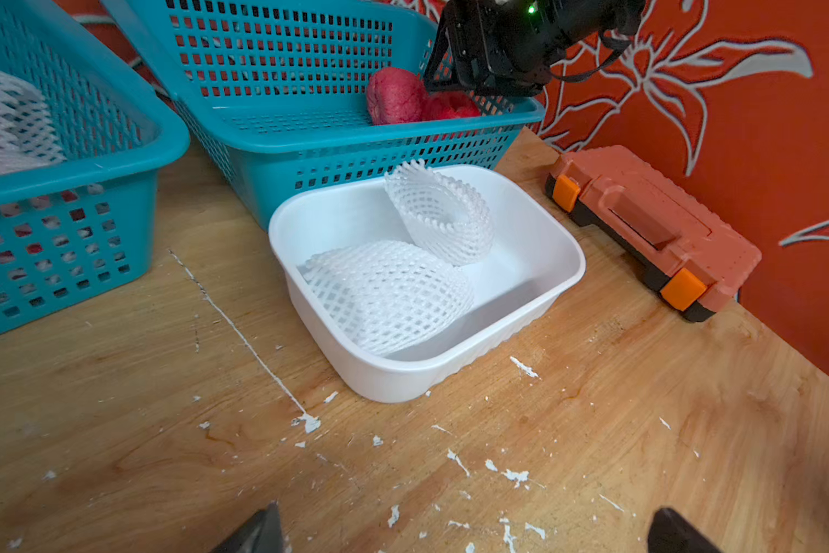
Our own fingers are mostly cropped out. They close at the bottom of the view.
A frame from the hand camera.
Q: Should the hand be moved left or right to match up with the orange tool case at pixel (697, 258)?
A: right
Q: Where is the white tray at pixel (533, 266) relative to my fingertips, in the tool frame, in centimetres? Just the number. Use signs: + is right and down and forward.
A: 6.9, 4.1, 30.7
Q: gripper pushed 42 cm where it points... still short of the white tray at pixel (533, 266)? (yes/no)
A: No.
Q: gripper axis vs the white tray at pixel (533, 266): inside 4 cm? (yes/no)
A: No.
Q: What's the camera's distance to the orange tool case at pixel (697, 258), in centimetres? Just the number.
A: 42.9
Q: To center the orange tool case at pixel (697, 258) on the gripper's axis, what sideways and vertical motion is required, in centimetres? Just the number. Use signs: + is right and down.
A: 26.7, 4.8
